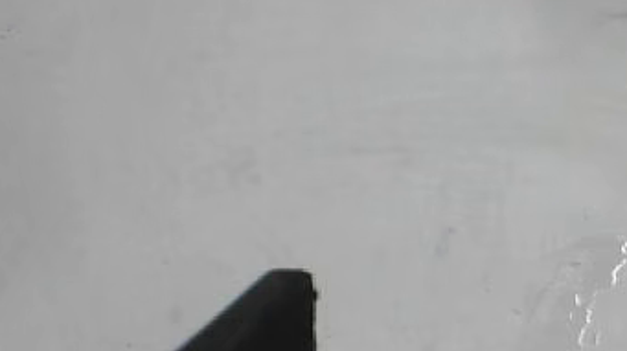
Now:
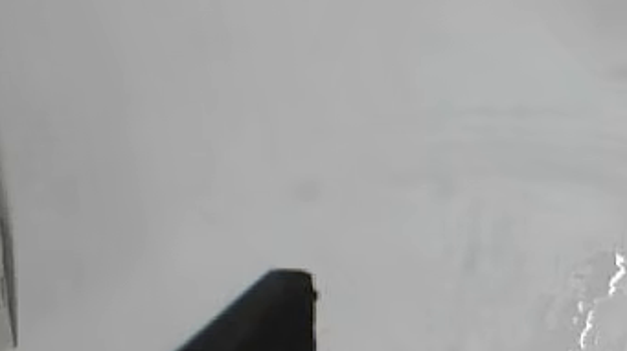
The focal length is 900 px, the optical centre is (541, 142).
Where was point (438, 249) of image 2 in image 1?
[405, 232]
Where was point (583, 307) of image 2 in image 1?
[581, 300]
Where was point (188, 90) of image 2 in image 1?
[98, 51]
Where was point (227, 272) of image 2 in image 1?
[166, 261]
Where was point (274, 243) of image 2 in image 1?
[216, 228]
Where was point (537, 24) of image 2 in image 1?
out of view
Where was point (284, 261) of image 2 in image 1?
[228, 249]
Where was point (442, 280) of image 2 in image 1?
[412, 268]
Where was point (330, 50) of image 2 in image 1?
out of view
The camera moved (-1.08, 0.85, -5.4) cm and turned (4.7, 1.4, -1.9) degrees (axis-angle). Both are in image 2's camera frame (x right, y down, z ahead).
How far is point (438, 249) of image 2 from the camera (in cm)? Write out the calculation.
In image 1: (405, 232)
Lens distortion: small
With the camera's turn undone = (405, 232) rotated by (-4.7, -1.4, 1.9) degrees = (377, 303)
Parallax in x = 377 - 438 = -61 px
Pixels from centre = 377 - 541 = -164 px
Depth = (focal length * move right - pixels from centre * move ahead) / parallax = (900 * (-1.08) - (-164) * (-5.4)) / (-61) = (-972 - 885.6) / (-61) = -1857.6 / (-61) = 30.5 cm
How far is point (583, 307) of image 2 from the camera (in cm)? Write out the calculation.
In image 1: (581, 300)
Lens distortion: small
With the camera's turn undone = (581, 300) rotated by (-4.7, -1.4, 1.9) degrees = (553, 378)
Parallax in y = 378 - 307 = 71 px
Pixels from centre = 378 - 142 = 236 px
Depth = (focal length * move down - pixels from centre * move ahead) / parallax = (900 * 0.85 - 236 * (-5.4)) / 71 = (765 - (-1274.4)) / 71 = 2039.4 / 71 = 28.7 cm
